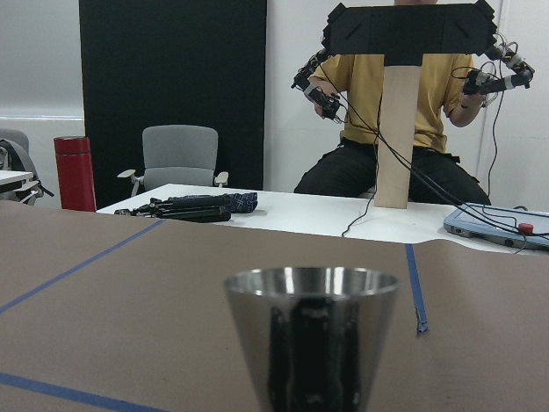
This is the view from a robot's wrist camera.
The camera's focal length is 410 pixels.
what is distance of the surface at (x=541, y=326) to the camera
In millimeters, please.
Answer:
390 mm from the camera.
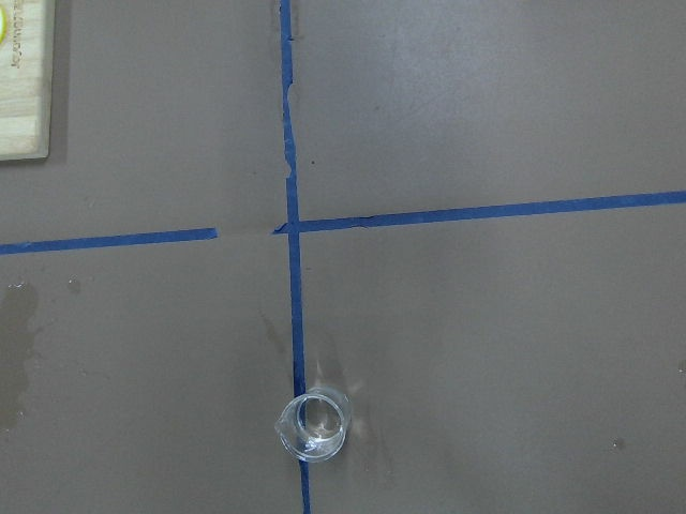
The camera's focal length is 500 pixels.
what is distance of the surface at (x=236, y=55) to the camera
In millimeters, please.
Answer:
462 mm from the camera.
